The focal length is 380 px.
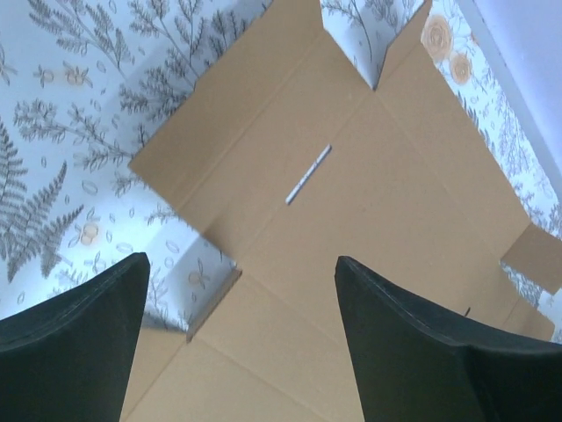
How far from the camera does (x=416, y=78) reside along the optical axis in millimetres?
345

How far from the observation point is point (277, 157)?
0.289m

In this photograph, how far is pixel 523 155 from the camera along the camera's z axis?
17.15 inches

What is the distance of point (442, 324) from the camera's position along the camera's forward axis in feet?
0.274

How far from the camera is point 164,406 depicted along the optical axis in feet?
0.886

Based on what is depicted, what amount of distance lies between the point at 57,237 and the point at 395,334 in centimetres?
21.2

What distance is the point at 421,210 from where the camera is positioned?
0.370 metres

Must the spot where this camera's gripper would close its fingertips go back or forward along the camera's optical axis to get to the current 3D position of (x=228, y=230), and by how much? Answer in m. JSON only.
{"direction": "forward", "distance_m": 0.128}

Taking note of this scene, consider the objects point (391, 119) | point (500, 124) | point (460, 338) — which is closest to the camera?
point (460, 338)

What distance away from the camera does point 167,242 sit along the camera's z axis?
25.7 cm

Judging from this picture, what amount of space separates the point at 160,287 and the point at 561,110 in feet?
1.427

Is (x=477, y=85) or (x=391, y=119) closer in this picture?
(x=391, y=119)

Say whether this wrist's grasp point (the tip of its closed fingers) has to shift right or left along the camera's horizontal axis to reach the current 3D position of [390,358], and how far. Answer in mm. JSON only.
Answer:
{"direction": "right", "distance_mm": 42}

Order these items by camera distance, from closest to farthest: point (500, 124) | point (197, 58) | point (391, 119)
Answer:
point (197, 58)
point (391, 119)
point (500, 124)

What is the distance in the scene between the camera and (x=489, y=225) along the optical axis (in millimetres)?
420

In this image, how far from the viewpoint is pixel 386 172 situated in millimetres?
343

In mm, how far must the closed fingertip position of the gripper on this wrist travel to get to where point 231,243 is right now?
133

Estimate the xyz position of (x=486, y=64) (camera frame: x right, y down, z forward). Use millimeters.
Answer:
(201, -144, 388)

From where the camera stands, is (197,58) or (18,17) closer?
(18,17)

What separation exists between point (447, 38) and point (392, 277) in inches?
8.87

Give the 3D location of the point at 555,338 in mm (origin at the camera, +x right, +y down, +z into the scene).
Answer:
(360, 167, 522)

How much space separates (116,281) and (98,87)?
0.538 feet

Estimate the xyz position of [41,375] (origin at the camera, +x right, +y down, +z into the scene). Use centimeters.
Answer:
(-4.6, 3.2, 6.8)

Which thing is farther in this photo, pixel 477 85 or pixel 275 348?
pixel 477 85

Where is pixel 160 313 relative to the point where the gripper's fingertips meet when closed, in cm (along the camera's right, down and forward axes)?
(-7.1, 5.2, 11.2)

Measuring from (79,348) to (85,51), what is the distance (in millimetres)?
199

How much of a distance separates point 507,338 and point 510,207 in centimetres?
41.4
